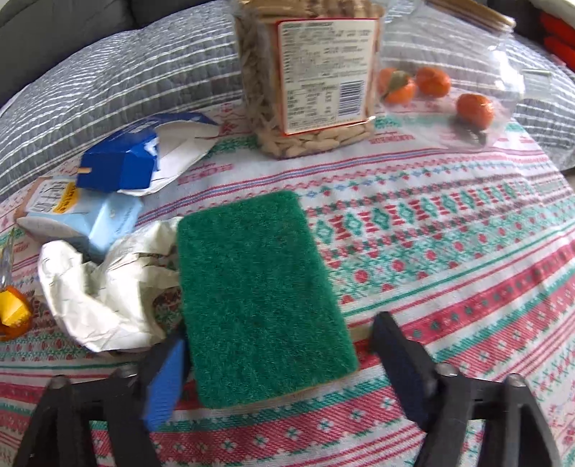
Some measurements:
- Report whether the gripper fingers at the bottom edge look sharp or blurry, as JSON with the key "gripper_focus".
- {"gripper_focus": "blurry"}
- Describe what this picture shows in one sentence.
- A gripper reaches toward a dark green block on a patterned cloth, with crumpled white paper, a light blue carton and clear containers of food around it.
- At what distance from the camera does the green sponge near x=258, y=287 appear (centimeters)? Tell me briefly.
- Approximately 8.6 centimetres.
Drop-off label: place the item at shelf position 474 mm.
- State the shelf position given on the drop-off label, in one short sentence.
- The shelf position is 474 mm.
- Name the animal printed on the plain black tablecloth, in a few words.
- The cloth is striped and patterned, not plain black.
